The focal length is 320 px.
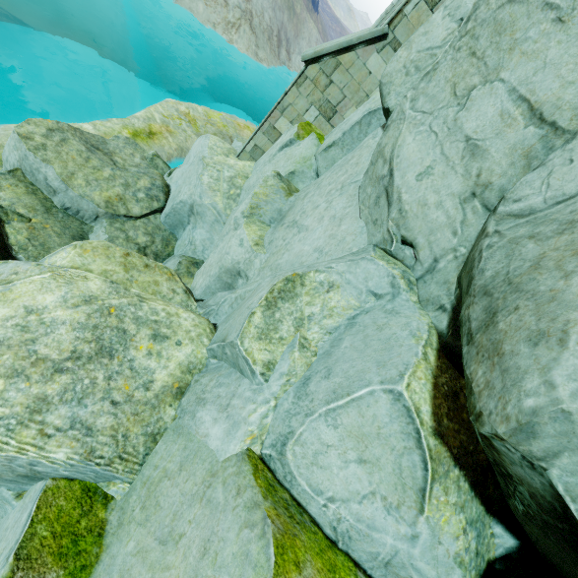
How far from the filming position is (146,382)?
293 centimetres

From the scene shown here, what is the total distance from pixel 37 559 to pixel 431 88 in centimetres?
489

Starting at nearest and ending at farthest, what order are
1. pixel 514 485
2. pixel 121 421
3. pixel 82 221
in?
1. pixel 514 485
2. pixel 121 421
3. pixel 82 221

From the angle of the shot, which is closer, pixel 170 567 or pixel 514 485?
pixel 514 485

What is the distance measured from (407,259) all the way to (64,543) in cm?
353

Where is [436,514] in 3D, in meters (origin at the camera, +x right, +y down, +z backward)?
(0.84, 1.27, -1.80)

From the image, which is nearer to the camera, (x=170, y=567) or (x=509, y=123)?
(x=170, y=567)

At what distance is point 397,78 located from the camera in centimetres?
416

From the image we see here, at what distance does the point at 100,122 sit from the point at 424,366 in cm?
1741

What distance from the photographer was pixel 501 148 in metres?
2.47

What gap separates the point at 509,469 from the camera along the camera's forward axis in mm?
1195

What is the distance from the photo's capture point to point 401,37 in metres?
7.47

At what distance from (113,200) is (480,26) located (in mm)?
7733

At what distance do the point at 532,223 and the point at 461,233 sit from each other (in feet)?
2.91

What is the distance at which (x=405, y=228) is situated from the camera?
3.14 meters

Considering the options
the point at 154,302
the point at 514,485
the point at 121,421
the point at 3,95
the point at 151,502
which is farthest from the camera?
the point at 3,95

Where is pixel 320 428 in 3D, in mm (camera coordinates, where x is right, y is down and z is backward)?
(214, 945, -2153)

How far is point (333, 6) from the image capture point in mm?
62880

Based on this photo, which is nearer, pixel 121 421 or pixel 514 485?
pixel 514 485

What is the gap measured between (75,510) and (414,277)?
3321 millimetres

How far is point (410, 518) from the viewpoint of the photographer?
183 centimetres

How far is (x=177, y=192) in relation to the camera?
334 inches

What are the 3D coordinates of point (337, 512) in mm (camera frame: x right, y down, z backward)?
(304, 1403, -2005)
